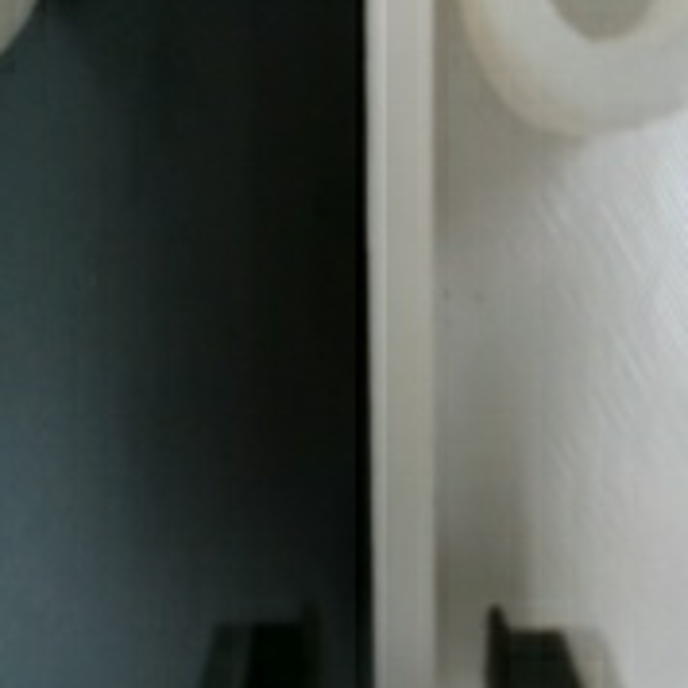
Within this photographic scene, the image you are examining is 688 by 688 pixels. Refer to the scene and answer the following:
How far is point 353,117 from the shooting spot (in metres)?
0.09

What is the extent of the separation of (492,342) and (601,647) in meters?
0.03

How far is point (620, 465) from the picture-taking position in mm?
91

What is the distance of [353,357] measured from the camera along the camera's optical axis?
0.09 metres

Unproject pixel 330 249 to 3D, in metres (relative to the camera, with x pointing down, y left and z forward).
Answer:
(-0.008, 0.002, 0.093)

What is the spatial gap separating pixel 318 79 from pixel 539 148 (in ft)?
0.11

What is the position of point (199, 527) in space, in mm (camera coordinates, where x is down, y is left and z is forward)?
(17, 23, 100)

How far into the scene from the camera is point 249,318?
0.314 feet

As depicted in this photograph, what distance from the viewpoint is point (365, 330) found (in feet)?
0.31

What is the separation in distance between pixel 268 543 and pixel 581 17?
2.55 inches

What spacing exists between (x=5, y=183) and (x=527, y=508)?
0.09m

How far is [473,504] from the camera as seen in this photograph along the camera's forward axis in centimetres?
9.3

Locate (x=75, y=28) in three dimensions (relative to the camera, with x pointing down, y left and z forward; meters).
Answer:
(-0.027, 0.041, 0.095)

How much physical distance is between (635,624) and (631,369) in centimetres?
2.2

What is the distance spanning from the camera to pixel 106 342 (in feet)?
0.32

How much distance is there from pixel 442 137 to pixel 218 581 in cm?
5.3

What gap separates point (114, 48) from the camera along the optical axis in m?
0.09

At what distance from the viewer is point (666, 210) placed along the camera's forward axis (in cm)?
8.7
